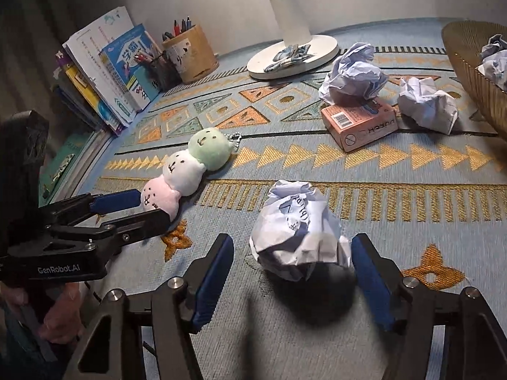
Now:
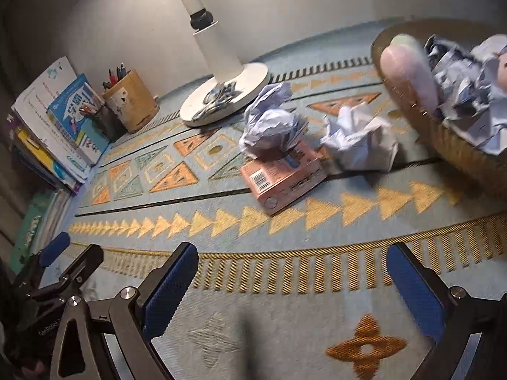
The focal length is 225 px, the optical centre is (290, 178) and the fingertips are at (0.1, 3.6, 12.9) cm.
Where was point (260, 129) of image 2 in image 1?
[352, 73]
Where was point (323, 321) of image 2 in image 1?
[393, 247]
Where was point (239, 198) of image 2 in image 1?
[315, 137]
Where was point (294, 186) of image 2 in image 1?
[371, 130]
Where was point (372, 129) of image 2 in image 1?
[439, 94]
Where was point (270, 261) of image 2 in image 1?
[345, 190]
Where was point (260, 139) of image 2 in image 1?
[348, 84]
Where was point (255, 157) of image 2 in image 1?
[333, 103]
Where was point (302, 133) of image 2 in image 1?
[380, 89]
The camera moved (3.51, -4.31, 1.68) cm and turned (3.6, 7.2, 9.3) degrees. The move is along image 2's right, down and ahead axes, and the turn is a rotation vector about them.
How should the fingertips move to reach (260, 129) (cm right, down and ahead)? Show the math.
Same point in image 1: (352, 73)
Lens distortion: too large to triangulate
Depth by eye ≈ 14.8 cm
Right of the camera ≈ -2.1 cm
Down from the camera ≈ -3.4 cm
Offset = (right, down, depth) - fingertips = (-2.1, -3.4, 14.8) - (0.1, 3.6, 12.9) = (-2.2, -7.0, 1.9) cm
Would the fingertips close on that exact spot? no
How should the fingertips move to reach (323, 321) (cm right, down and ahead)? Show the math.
Same point in image 1: (393, 247)
Lens distortion: too large to triangulate
Depth by eye ≈ 11.1 cm
Right of the camera ≈ 1.9 cm
Down from the camera ≈ 8.3 cm
Offset = (right, down, depth) - fingertips = (1.9, 8.3, 11.1) - (0.1, 3.6, 12.9) = (1.8, 4.7, -1.8) cm
Would the fingertips close on that exact spot? no
